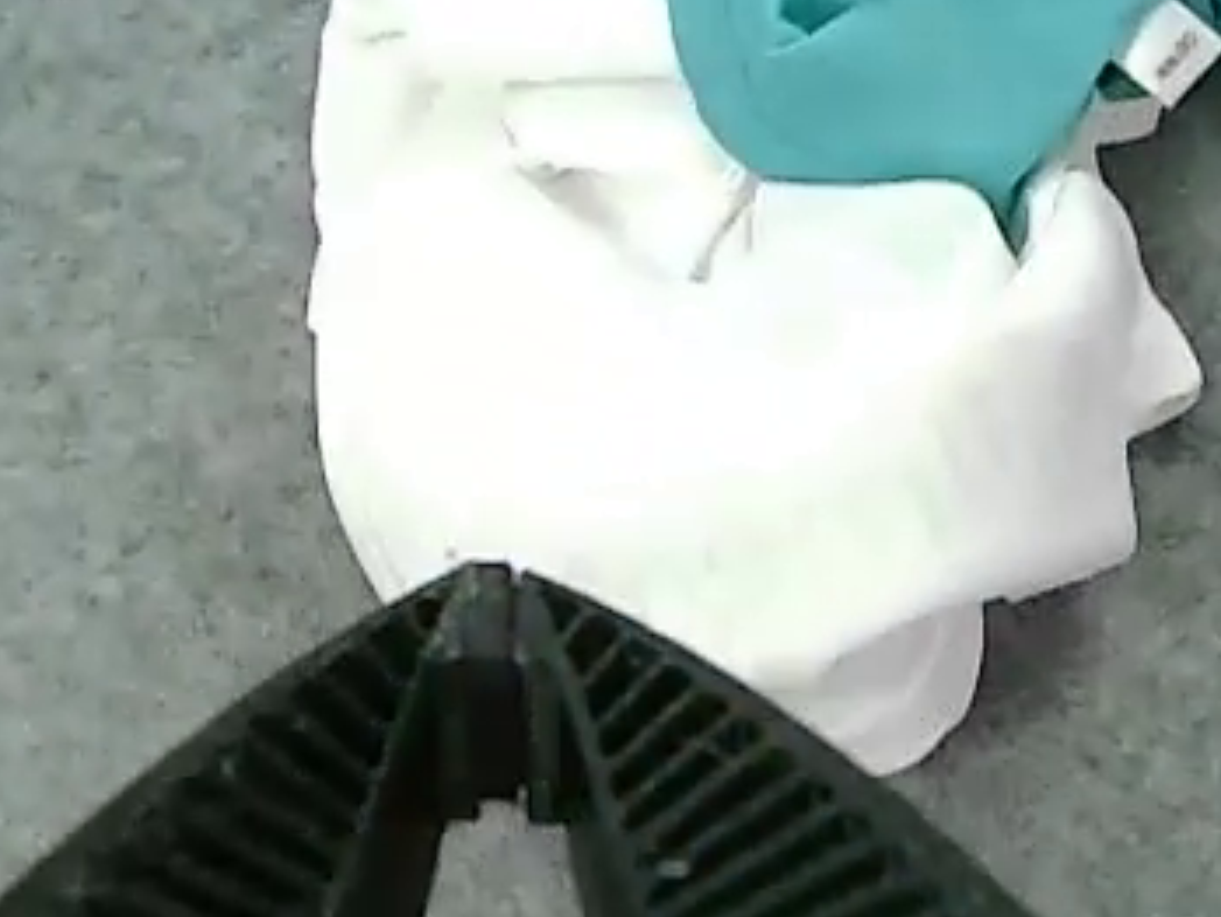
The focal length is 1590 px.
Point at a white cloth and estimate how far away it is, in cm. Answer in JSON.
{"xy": [792, 418], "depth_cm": 25.8}
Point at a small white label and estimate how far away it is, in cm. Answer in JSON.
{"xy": [1173, 47], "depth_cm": 26.0}
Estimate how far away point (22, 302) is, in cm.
32.5
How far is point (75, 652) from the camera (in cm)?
31.3
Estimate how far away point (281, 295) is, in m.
0.320
